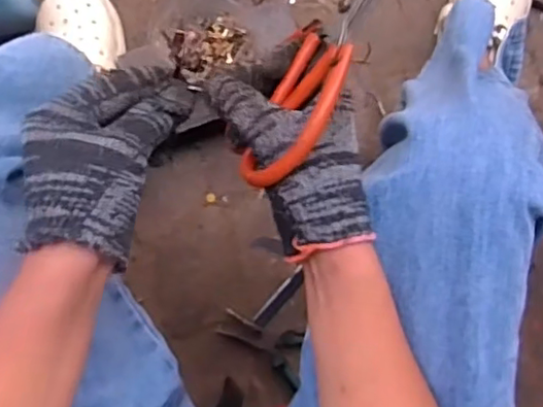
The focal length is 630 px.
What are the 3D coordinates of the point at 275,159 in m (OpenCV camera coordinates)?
(0.004, -0.026, 0.364)

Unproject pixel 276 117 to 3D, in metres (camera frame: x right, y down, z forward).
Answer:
(0.004, -0.051, 0.375)

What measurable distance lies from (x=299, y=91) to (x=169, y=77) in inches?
3.07

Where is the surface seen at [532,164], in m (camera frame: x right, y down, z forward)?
(0.165, -0.025, 0.381)

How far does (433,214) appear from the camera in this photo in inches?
15.24

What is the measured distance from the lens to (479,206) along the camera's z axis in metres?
0.38

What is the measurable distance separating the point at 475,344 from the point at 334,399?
9.6 cm

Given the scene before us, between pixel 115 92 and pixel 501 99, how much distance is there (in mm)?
257

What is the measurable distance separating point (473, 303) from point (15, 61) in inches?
17.29

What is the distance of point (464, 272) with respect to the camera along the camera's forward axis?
382 millimetres

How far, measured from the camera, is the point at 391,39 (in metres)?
0.83

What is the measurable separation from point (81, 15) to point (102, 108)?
1.577 feet

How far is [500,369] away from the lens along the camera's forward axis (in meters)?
0.41

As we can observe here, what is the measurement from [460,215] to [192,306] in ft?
1.74

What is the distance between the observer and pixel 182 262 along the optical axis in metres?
0.85

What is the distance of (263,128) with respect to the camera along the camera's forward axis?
0.36m

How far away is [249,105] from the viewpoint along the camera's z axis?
14.35 inches

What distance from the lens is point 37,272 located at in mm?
363
